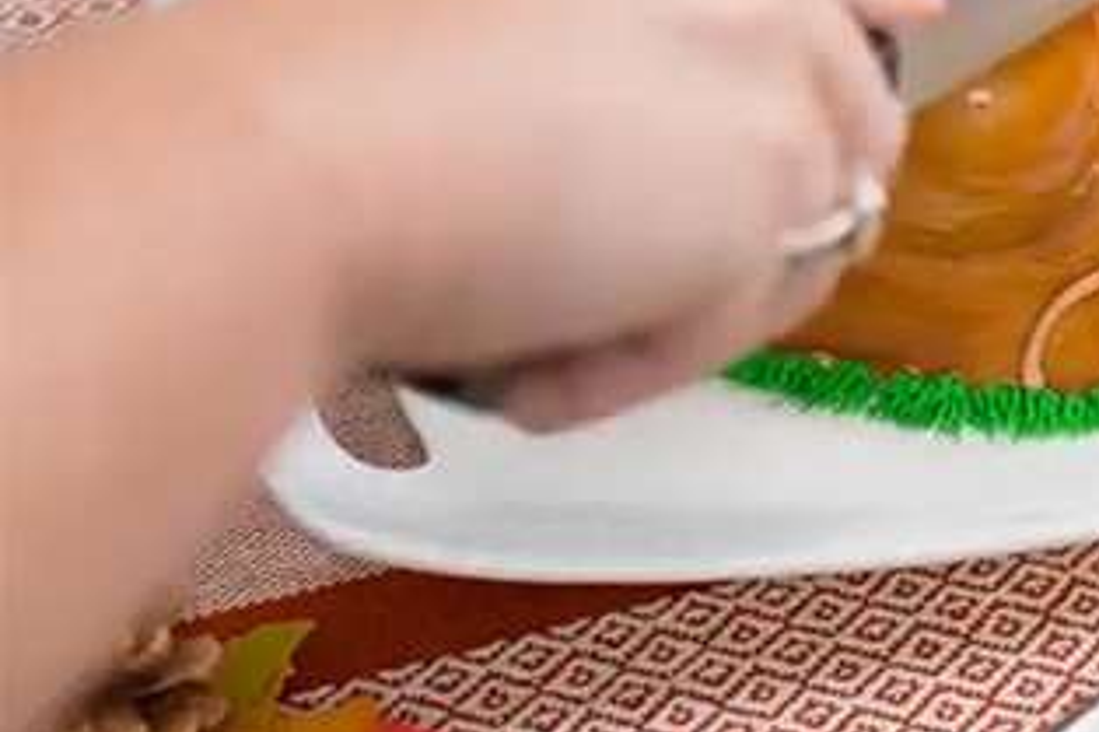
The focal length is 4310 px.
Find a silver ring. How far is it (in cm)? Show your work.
Pixel: (841, 225)
Opposite edges: (789, 260), (883, 194)
Apparent span = √((883 − 789)² + (260 − 194)²) = 115 px
True span ≈ 2.0 cm
Depth = focal length × true span / apparent span = 4310 × 2.0 / 115 = 75.0 cm
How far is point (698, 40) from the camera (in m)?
0.711
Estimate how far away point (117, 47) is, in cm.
67.7
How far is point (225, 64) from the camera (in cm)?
67.6
